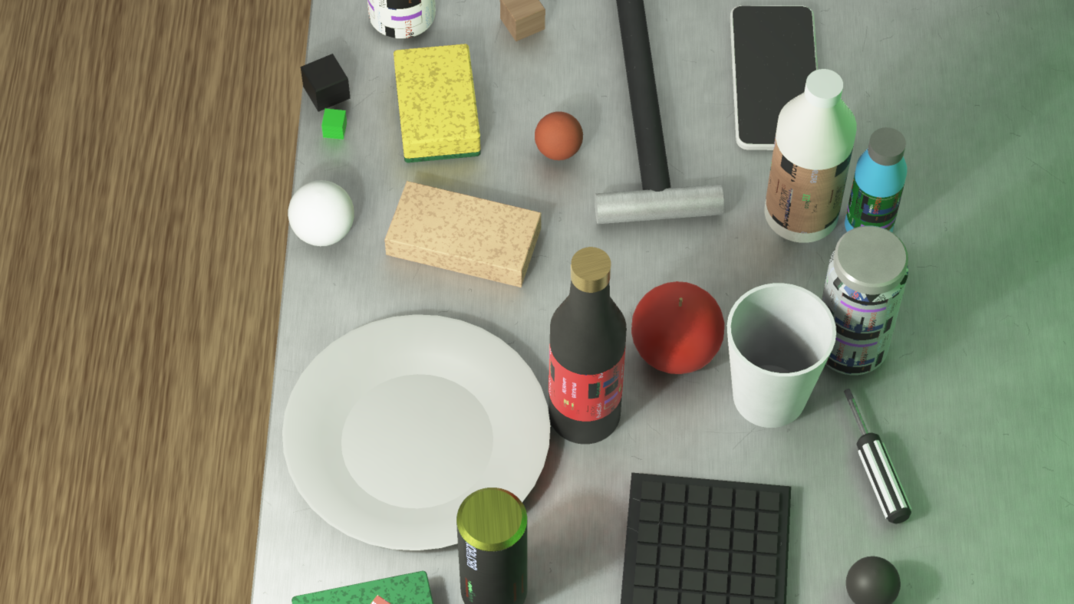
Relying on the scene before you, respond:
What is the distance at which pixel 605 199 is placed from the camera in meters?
2.017

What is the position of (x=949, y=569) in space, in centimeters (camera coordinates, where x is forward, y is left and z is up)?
(186.3, -33.0, -21.4)

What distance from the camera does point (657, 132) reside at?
2.057 m

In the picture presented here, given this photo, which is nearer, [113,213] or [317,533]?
[317,533]

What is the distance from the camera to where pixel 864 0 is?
85.30 inches

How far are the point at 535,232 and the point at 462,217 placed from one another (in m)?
0.065

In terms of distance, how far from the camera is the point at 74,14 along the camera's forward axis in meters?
3.143

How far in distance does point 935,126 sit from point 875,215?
5.99 inches

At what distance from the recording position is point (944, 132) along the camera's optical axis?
82.19 inches

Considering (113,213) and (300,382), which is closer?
(300,382)

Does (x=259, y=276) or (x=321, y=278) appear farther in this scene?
(x=259, y=276)

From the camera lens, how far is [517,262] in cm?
198.4

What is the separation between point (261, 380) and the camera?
112.12 inches

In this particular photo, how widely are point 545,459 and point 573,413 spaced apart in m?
0.045

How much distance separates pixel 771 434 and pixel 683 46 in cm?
40.8

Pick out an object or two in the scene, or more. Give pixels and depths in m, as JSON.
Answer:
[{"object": "ball", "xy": [558, 136], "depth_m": 2.037}, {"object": "cube", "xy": [325, 82], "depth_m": 2.075}]

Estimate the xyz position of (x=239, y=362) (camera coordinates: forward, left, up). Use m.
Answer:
(2.861, 0.365, -0.075)

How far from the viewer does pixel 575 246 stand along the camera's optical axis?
2.023 m
